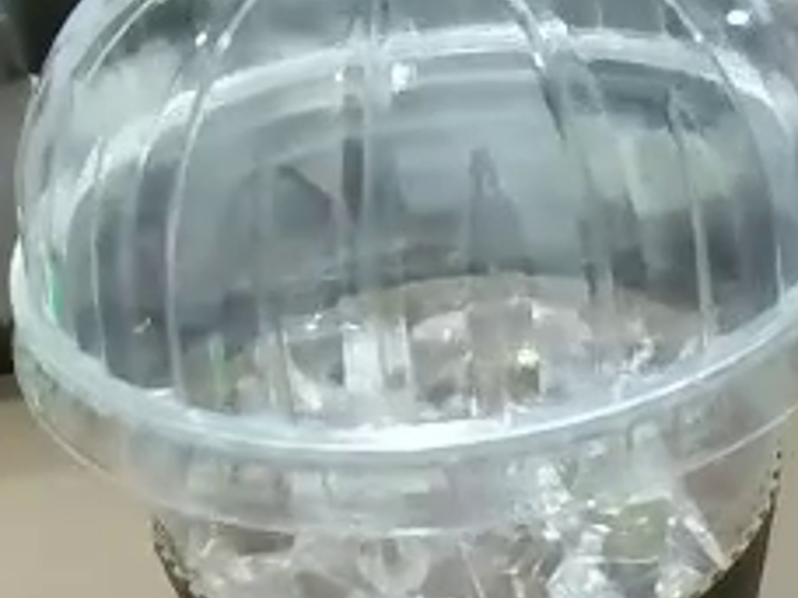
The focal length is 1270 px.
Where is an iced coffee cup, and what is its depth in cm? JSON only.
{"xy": [449, 253], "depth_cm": 10.1}
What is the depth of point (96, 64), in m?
0.112
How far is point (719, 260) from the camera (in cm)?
10.4
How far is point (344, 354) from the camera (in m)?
0.100
